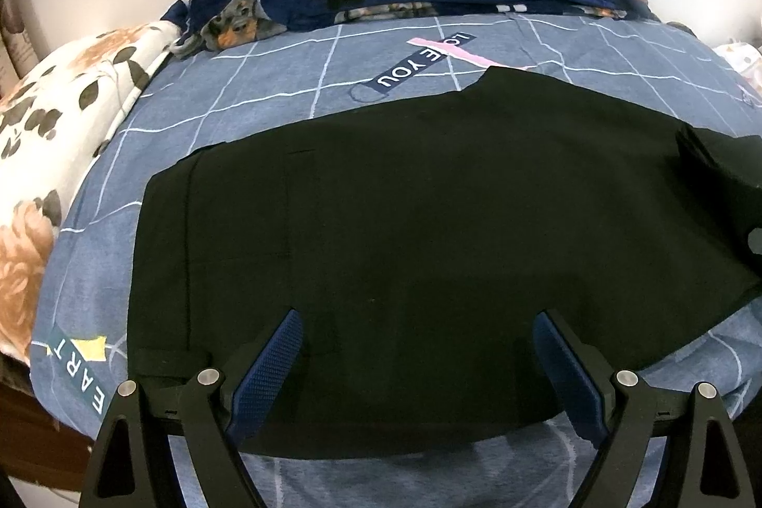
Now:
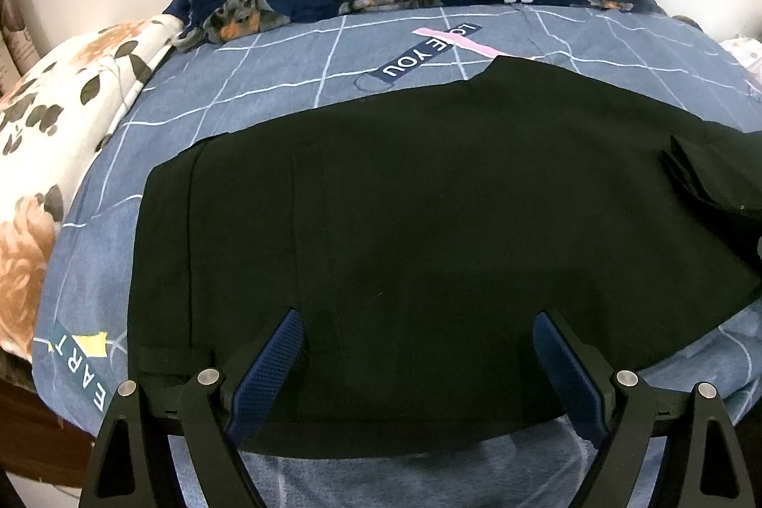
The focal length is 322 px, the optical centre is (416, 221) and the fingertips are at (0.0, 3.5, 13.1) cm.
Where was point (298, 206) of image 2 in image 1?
[290, 215]
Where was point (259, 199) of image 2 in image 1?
[252, 207]
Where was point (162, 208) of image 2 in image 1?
[161, 214]
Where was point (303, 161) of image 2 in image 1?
[295, 171]
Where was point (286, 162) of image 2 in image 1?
[278, 173]
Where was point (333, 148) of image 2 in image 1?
[324, 159]
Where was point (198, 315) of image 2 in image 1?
[195, 318]
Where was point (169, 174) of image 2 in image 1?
[167, 181]
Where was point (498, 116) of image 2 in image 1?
[488, 127]
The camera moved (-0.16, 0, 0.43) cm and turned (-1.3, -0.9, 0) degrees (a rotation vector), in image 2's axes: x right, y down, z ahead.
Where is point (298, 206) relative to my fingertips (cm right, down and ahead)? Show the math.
Match in image 1: (290, 215)
Lens distortion: small
Without the rotation = (290, 215) rotated by (1.3, 0.9, 0) degrees = (296, 208)
Parallax in x = 296 - 298 = -2 px, too small to triangulate
Depth: about 15.1 cm
Right of the camera: about -5.8 cm
Down from the camera: about -0.7 cm
Offset = (right, down, depth) - fingertips = (-5.8, -0.7, 15.1) - (0.0, 3.5, 13.1) = (-5.8, -4.2, 2.0) cm
Between the fingers? no
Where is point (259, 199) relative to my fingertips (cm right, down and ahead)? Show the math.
Match in image 1: (252, 207)
Lens distortion: too large to triangulate
Depth: about 15.0 cm
Right of the camera: about -8.0 cm
Down from the camera: about -1.1 cm
Offset = (right, down, depth) - fingertips = (-8.0, -1.1, 15.0) - (0.0, 3.5, 13.1) = (-8.0, -4.6, 1.9) cm
Between the fingers? no
